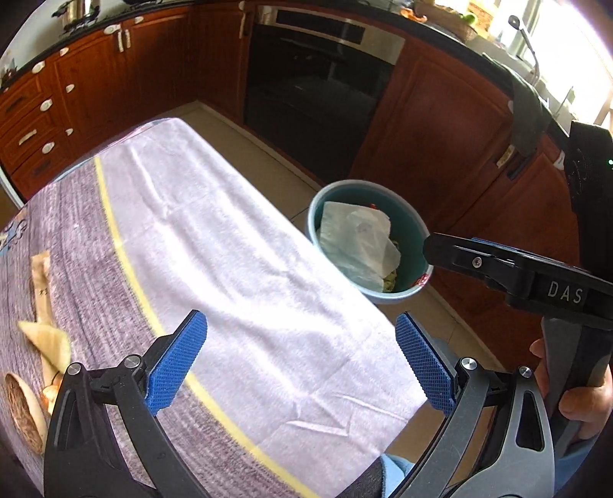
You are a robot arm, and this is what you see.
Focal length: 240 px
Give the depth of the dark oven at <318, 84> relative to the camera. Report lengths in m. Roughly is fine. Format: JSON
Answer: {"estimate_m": 0.62}
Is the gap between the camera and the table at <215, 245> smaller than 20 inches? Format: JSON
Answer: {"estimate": true}
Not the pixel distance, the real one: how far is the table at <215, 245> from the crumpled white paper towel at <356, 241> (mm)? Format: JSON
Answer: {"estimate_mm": 240}
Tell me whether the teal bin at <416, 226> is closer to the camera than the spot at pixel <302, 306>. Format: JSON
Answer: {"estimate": false}
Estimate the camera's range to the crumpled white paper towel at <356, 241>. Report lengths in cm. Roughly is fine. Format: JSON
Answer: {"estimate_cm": 39}
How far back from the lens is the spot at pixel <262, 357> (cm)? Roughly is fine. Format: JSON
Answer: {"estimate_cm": 19}
